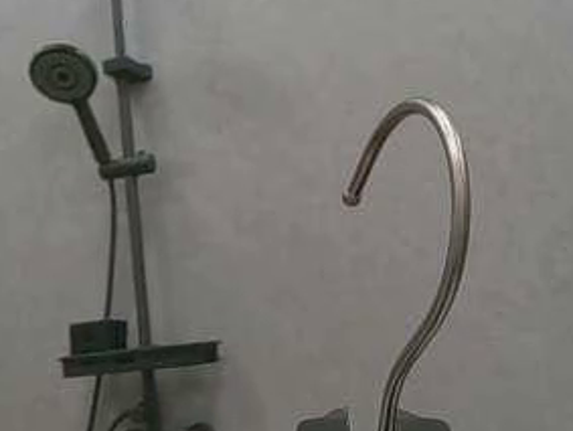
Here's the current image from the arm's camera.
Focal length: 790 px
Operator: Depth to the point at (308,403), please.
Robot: roughly 143.0 cm
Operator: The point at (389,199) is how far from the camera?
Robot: roughly 142.4 cm
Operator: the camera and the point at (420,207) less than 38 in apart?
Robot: no
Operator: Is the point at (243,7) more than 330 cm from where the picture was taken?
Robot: no
